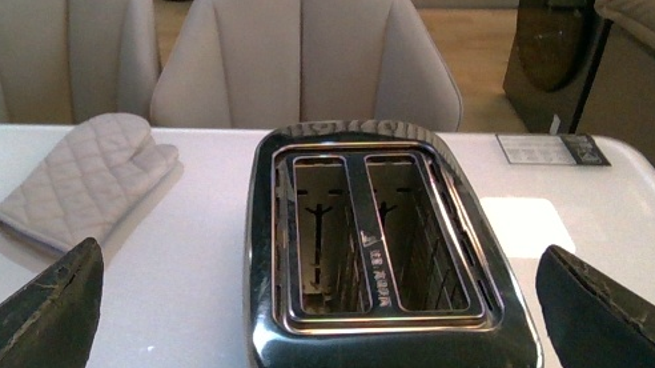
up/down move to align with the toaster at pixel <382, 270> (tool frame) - down: 15 cm
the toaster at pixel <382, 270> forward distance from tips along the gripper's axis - 15 cm
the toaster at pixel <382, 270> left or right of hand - right
